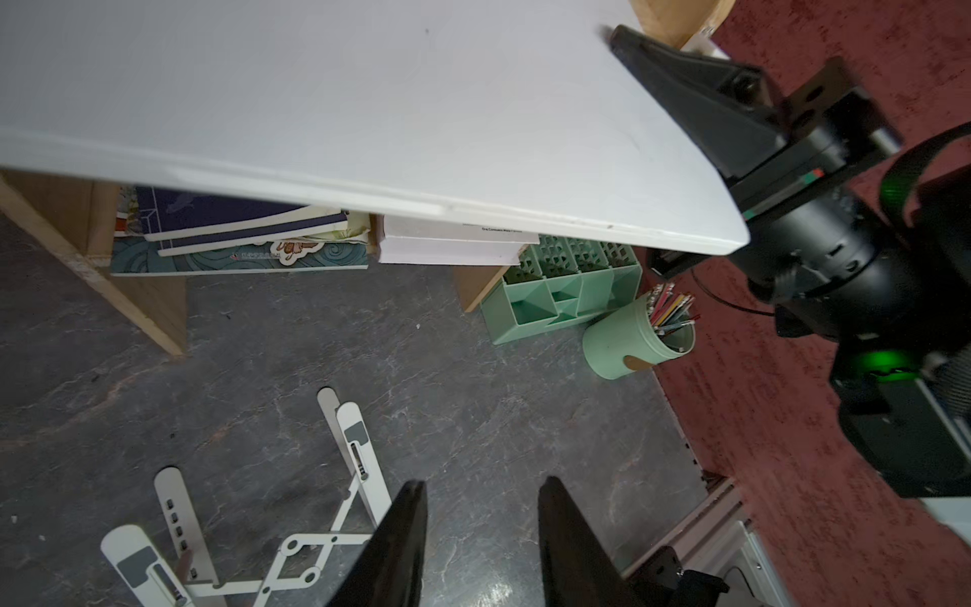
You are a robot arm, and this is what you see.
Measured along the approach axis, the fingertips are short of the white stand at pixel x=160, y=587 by 0.08 metres.
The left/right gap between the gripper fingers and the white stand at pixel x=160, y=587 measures 0.25 metres to the left.
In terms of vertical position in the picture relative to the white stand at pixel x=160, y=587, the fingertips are further up.
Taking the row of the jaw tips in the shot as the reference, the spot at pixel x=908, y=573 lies below it.
